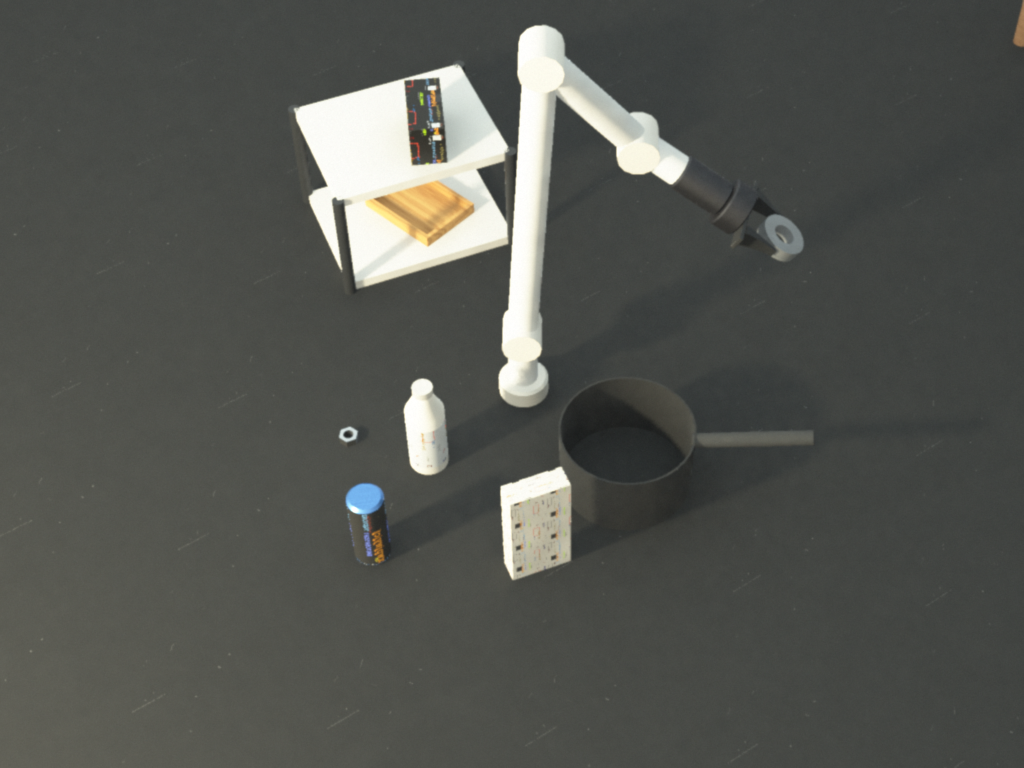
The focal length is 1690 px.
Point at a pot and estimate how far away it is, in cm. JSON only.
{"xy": [639, 449], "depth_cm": 256.0}
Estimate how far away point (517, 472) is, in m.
2.542
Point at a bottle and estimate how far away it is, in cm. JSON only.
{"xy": [426, 429], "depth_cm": 246.2}
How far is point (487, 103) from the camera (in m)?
3.091
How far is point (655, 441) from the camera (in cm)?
256.9
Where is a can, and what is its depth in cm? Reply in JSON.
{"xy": [368, 523], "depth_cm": 235.8}
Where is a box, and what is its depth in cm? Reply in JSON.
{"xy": [536, 523], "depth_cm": 233.4}
